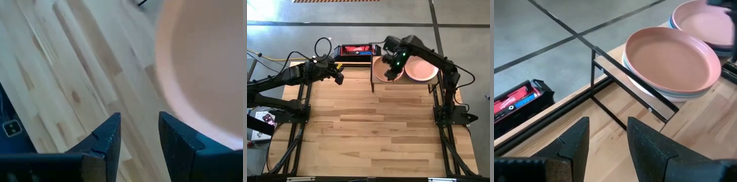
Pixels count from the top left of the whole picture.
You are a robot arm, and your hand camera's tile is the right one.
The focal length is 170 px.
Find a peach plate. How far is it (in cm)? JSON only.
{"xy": [672, 60], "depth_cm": 35.8}
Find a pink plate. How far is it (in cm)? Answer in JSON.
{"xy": [703, 21], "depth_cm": 44.6}
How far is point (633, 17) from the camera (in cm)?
274.4
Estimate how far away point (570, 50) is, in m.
2.052
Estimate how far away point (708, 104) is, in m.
0.511
